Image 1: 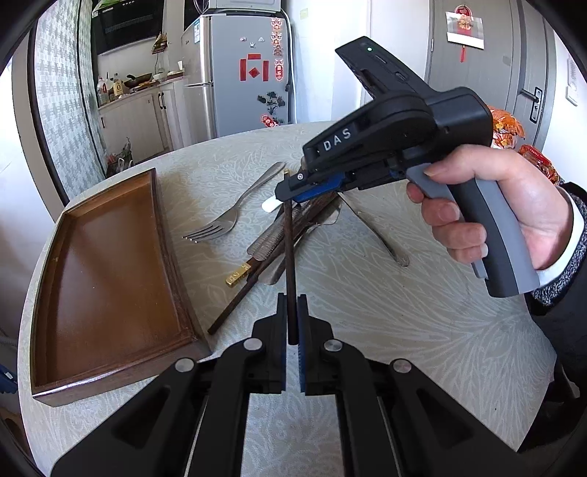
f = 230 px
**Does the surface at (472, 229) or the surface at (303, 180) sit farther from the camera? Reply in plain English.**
Ranking the surface at (472, 229) and the surface at (303, 180) by depth, the farther comes out as the surface at (303, 180).

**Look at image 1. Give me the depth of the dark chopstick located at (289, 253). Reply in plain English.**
From where the picture was taken, the dark chopstick located at (289, 253) is about 14.5 cm away.

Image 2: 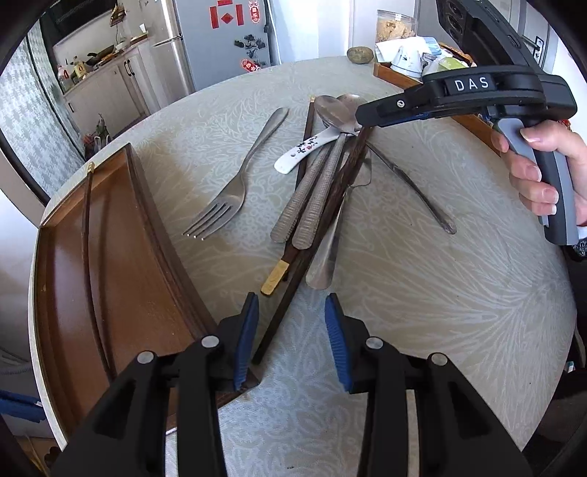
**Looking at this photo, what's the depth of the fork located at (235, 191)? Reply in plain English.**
The camera depth at the fork located at (235, 191) is 17.3 cm.

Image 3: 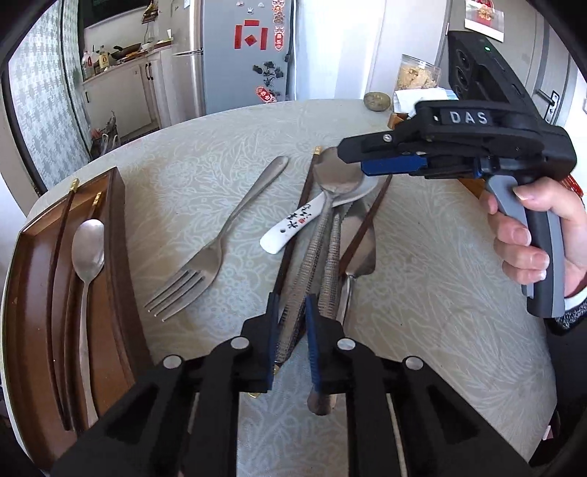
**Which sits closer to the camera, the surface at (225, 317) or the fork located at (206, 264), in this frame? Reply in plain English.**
Looking at the surface at (225, 317) and the fork located at (206, 264), what sits nearer the lens is the surface at (225, 317).

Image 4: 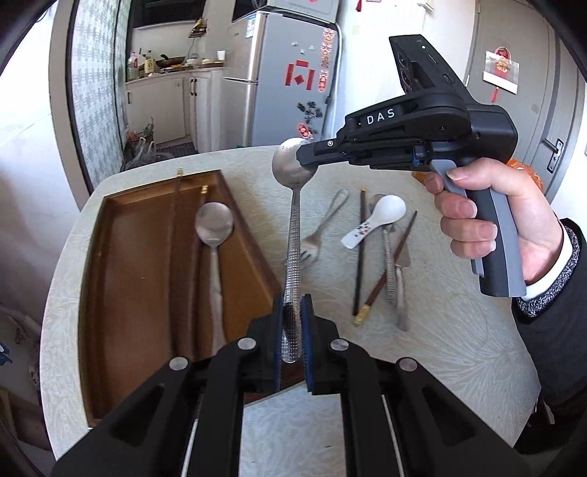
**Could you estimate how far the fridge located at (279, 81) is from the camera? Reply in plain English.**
The fridge located at (279, 81) sits 72.5 cm from the camera.

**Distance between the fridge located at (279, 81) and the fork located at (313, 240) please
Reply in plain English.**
The fridge located at (279, 81) and the fork located at (313, 240) are 79.5 cm apart.

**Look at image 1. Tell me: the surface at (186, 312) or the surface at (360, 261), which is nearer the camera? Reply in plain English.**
In the depth comparison of the surface at (186, 312) and the surface at (360, 261), the closer one is the surface at (186, 312).

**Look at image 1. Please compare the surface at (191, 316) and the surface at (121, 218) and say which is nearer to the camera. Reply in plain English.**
Out of the surface at (191, 316) and the surface at (121, 218), closest to the camera is the surface at (191, 316).

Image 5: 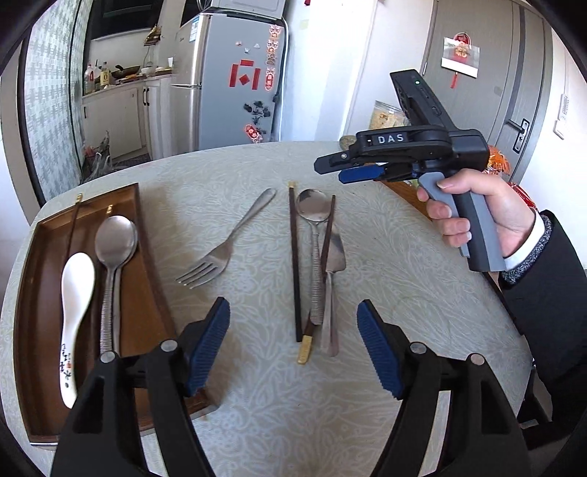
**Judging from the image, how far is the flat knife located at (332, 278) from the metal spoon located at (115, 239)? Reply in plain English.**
Taking depth into account, the flat knife located at (332, 278) and the metal spoon located at (115, 239) are 21.5 cm apart.

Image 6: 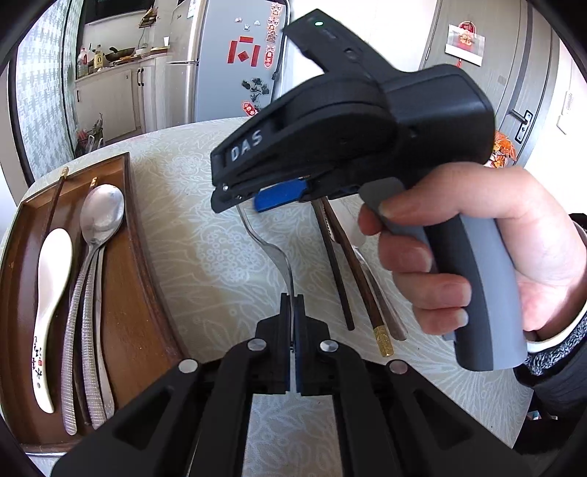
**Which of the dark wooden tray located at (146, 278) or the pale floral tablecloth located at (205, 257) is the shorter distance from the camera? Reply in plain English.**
Between the dark wooden tray located at (146, 278) and the pale floral tablecloth located at (205, 257), the one more in the foreground is the dark wooden tray.

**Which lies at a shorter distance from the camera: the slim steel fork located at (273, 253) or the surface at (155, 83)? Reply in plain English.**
Between the slim steel fork located at (273, 253) and the surface at (155, 83), the one that comes first in depth is the slim steel fork located at (273, 253).

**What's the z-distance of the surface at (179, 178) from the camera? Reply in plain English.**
The depth of the surface at (179, 178) is 22.4 cm.

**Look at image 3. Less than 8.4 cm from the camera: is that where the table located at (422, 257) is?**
No

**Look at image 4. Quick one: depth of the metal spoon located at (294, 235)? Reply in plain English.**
In camera coordinates, the metal spoon located at (294, 235) has a depth of 17.2 cm.

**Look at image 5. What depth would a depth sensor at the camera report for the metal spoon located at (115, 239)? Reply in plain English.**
The photo places the metal spoon located at (115, 239) at a depth of 16.5 cm.

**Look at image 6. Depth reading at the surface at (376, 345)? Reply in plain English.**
The depth of the surface at (376, 345) is 13.5 cm.

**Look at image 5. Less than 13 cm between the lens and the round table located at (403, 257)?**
No

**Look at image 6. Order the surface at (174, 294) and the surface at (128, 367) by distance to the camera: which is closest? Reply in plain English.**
Comparing the surface at (174, 294) and the surface at (128, 367), the smaller distance from the camera belongs to the surface at (128, 367).

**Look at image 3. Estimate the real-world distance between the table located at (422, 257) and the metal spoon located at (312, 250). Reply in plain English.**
The table located at (422, 257) and the metal spoon located at (312, 250) sit about 9.7 cm from each other.

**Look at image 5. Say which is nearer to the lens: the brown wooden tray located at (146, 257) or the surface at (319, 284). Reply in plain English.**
In the depth comparison of the brown wooden tray located at (146, 257) and the surface at (319, 284), the closer one is the brown wooden tray located at (146, 257).

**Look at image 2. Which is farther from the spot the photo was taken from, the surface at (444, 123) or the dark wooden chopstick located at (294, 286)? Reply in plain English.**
Depth comparison of the surface at (444, 123) and the dark wooden chopstick located at (294, 286): the farther is the surface at (444, 123).

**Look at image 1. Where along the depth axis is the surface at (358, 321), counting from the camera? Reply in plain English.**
The surface at (358, 321) appears at a camera distance of 14.8 cm.

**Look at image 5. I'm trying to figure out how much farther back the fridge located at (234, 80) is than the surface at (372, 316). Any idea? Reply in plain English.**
The extra depth of the fridge located at (234, 80) over the surface at (372, 316) is 60.5 cm.

